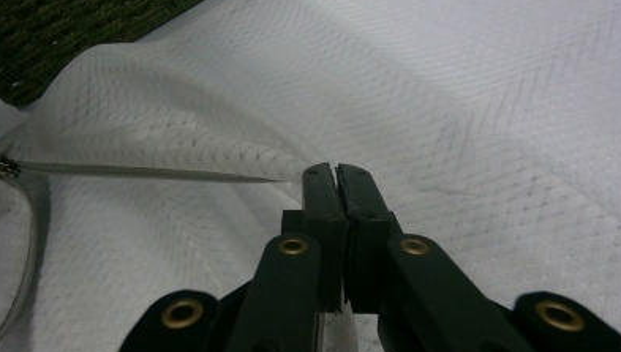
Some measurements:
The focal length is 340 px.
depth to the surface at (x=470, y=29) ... 210 mm
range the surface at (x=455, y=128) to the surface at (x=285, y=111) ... 93 mm
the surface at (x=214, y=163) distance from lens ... 180 mm
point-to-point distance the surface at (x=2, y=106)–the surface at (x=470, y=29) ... 325 mm
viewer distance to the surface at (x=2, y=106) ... 242 mm
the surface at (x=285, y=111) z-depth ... 200 mm
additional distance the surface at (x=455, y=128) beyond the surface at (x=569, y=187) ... 23 mm
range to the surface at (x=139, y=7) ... 243 mm
